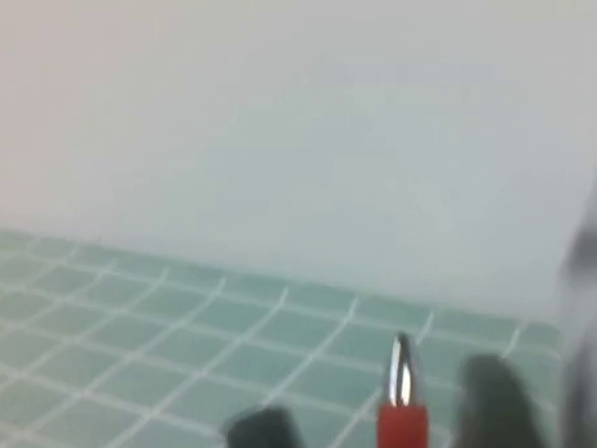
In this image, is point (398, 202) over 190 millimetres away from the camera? yep
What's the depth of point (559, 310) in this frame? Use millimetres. 419 millimetres
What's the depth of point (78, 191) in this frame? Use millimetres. 605 millimetres
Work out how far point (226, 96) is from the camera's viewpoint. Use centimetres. 49.2 centimetres
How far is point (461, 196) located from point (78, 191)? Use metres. 0.308 metres
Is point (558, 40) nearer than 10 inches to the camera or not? nope
